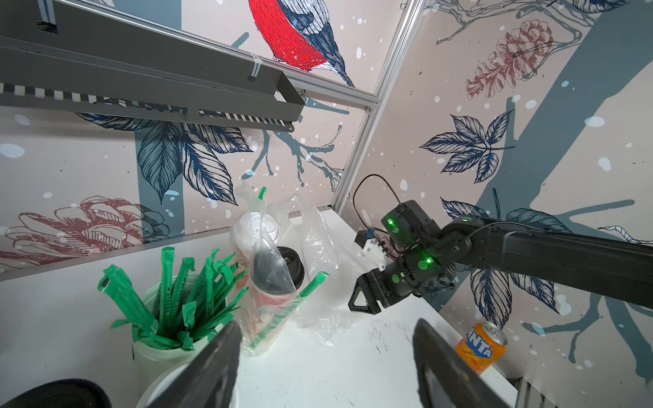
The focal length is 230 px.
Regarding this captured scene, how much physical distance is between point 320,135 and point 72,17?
0.55 m

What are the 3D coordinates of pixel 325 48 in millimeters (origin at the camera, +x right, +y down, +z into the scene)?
(3, -371, 602)

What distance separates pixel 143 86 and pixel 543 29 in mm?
727

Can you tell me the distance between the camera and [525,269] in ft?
0.95

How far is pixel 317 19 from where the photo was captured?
549 mm

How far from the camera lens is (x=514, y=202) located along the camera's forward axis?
0.54m

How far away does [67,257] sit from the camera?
18.46 inches

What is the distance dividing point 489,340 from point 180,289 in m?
0.60

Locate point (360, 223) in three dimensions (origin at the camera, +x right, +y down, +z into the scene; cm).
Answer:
(14.3, 9.2, 92.2)

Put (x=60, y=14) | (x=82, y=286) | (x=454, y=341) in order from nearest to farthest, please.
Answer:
(x=60, y=14)
(x=82, y=286)
(x=454, y=341)

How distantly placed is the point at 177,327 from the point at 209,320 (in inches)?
1.78

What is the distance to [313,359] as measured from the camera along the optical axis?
453 mm

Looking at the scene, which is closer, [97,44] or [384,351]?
[97,44]

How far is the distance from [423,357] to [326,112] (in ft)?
2.30

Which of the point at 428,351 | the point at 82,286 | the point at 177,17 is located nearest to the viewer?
the point at 428,351

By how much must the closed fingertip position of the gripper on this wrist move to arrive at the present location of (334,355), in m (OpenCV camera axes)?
(0.020, 0.251, 0.377)

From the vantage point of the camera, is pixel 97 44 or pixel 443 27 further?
pixel 443 27

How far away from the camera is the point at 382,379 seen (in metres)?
0.47

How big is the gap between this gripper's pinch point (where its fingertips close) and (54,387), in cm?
25.6

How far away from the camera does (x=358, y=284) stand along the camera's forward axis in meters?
0.45

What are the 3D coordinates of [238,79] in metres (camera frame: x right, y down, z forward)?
(-0.173, -0.226, 0.460)

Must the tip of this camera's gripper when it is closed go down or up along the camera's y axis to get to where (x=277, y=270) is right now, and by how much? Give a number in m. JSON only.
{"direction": "down", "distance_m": 0.048}

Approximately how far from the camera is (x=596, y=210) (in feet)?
1.46

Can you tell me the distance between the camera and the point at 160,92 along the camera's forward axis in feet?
0.98

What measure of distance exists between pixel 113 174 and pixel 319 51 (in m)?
0.53

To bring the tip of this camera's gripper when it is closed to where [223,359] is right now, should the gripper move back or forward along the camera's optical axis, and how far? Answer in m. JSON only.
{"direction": "back", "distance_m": 0.017}

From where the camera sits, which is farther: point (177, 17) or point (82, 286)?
point (82, 286)
